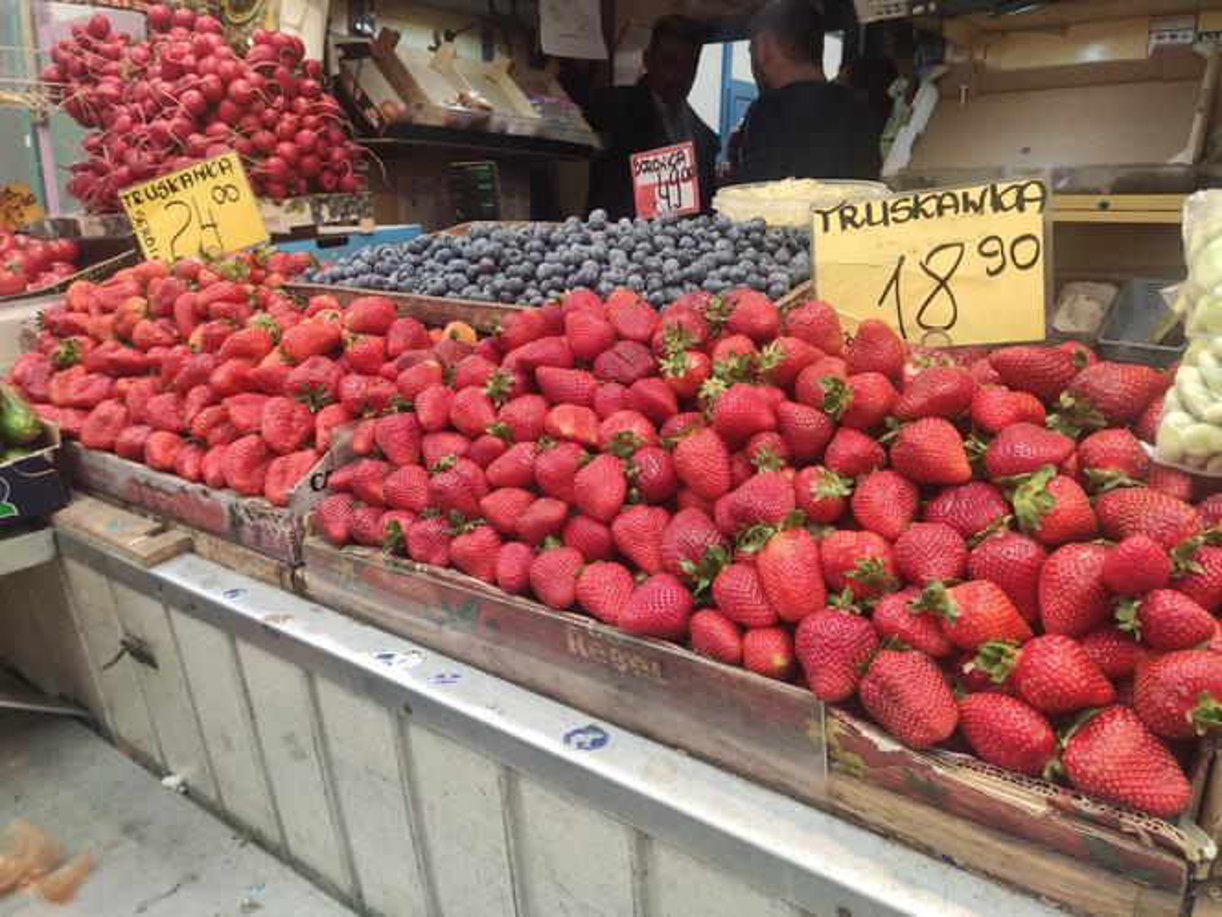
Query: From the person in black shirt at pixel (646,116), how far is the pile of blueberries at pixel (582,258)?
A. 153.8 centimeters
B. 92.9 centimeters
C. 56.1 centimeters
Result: A.
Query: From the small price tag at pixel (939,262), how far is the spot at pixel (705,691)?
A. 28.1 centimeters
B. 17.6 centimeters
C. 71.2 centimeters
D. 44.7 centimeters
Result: D.
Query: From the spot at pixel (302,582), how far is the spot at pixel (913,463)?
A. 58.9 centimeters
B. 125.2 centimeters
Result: A.
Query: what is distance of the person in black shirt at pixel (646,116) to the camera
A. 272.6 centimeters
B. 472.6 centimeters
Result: A.
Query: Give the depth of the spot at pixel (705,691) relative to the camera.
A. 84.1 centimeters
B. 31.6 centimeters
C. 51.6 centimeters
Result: A.
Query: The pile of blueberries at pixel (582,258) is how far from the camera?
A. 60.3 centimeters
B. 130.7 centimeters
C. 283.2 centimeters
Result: B.
